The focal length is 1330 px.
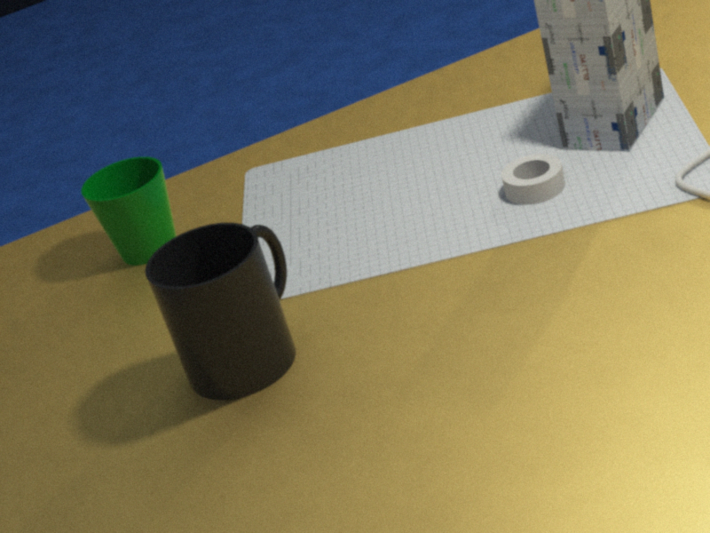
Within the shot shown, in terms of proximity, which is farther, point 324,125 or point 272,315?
point 324,125

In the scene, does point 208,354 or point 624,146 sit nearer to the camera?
point 208,354

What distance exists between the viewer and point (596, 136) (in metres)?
1.161

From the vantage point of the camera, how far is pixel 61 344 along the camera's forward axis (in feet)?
3.708

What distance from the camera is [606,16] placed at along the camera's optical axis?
1.088 meters

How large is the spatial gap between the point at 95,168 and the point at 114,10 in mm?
1082

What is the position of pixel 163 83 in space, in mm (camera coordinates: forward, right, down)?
(3405, -491, -471)

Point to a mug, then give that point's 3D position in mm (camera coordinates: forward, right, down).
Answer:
(224, 311), at (959, -94, 32)

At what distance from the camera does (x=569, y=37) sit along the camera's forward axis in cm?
111.7

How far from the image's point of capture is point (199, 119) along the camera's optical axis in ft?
10.345

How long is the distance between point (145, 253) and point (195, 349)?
245 mm

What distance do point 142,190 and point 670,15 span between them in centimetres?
58.3

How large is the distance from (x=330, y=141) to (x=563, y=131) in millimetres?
257

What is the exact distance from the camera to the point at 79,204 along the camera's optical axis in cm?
293.0

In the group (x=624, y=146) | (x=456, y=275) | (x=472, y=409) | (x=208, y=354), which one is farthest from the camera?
(x=624, y=146)

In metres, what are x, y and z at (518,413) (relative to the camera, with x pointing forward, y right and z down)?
(0.901, 0.111, 0.100)

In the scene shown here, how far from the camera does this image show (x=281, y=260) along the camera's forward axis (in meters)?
1.054

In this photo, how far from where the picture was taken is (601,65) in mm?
1117
